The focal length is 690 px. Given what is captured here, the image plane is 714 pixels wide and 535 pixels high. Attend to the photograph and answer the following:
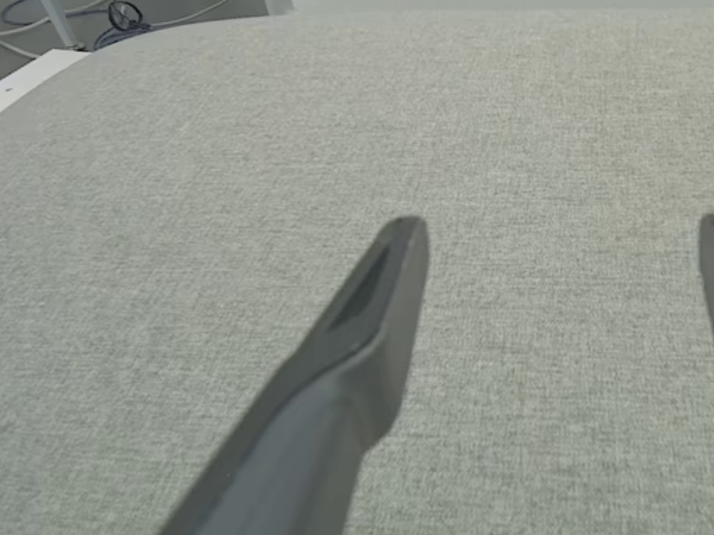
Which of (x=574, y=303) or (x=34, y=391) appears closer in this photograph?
(x=574, y=303)

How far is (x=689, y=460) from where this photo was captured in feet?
0.557

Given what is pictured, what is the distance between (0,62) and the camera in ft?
4.656

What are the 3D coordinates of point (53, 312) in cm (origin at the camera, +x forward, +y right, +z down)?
(27.3, -10.3, 1.4)

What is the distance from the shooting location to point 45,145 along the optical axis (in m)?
0.376

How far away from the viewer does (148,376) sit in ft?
0.787

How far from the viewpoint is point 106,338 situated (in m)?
0.257

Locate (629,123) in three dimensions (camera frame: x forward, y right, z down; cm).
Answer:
(27.1, 11.5, -6.1)

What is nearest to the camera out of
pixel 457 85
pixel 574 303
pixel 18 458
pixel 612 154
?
pixel 574 303

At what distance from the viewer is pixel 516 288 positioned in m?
0.223

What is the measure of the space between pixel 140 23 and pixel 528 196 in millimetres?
1382

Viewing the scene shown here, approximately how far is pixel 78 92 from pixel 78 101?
14 millimetres

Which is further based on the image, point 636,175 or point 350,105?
point 350,105

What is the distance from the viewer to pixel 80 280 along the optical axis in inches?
11.16

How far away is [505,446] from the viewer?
0.188 metres

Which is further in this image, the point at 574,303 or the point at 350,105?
the point at 350,105

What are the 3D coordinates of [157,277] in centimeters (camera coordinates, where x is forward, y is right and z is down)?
(27.2, -6.9, 0.2)

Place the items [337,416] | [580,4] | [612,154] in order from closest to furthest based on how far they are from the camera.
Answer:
1. [337,416]
2. [612,154]
3. [580,4]

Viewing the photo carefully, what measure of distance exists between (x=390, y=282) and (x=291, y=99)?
0.898ft

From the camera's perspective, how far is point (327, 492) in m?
0.074

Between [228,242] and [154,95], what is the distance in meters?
0.150

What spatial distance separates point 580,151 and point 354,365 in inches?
8.42
